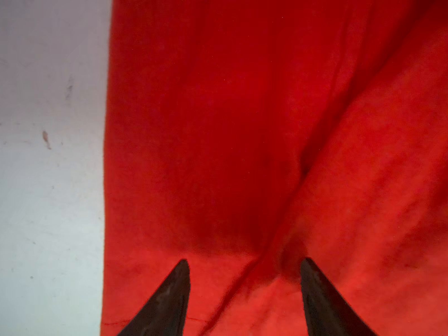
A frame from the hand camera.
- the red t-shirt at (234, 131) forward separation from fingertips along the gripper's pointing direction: 35 mm
